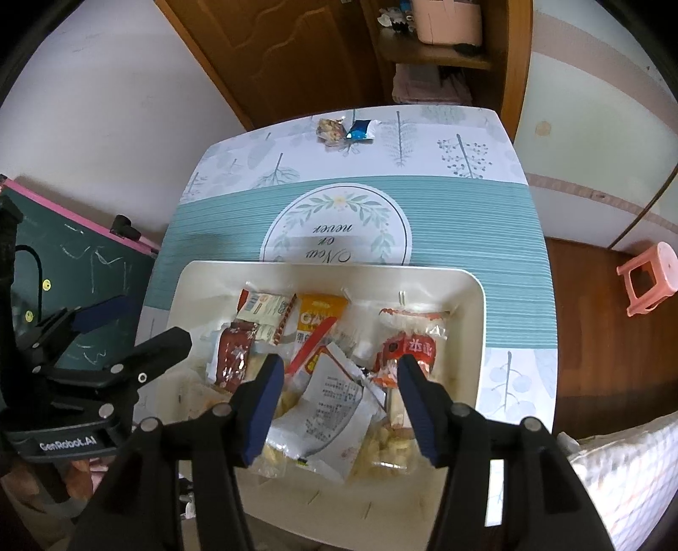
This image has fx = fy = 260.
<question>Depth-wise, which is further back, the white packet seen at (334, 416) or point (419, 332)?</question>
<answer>point (419, 332)</answer>
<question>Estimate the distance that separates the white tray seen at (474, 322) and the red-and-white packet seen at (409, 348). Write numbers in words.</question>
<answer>six centimetres</answer>
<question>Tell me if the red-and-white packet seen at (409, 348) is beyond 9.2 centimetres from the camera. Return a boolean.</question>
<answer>true</answer>
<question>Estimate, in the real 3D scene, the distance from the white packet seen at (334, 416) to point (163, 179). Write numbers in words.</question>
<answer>one hundred eighteen centimetres</answer>
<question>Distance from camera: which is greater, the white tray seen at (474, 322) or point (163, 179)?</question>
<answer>point (163, 179)</answer>
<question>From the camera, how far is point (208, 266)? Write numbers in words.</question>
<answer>twenty-seven centimetres</answer>
